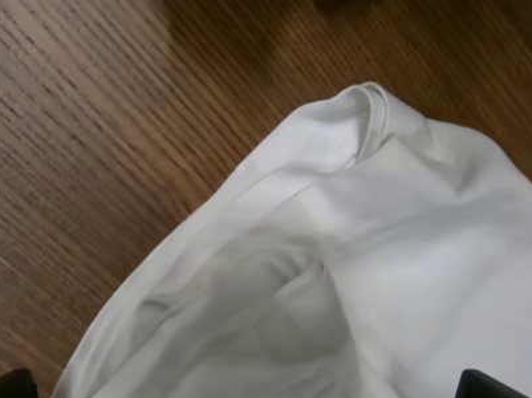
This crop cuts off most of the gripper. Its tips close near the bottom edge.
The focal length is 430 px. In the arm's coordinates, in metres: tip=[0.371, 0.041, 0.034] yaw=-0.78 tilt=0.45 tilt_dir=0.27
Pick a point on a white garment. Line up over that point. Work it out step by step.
White garment: pixel (254, 370)
Spot straight below the gripper: (213, 335)
Offset right in the image ~ 0.014 m
Offset up in the image ~ -0.013 m
Image right, in the arm's axes = (cos(yaw), sin(yaw)) = (cos(-0.78), sin(-0.78)) = (0.711, -0.703)
Image up, in the arm's axes = (-sin(yaw), cos(yaw)) = (0.703, 0.711)
Move = offset right * image right + offset up * image up = 0.014 * (0.711, -0.703) + (-0.013) * (0.703, 0.711) = (0.001, -0.019) m
Goal = tip + move = (0.371, 0.041) + (0.001, -0.019) = (0.372, 0.022) m
Distance to move = sqrt(0.001**2 + (-0.019)**2) = 0.019 m
Lined up before the move (within 0.02 m)? 0.019 < 0.02, so yes
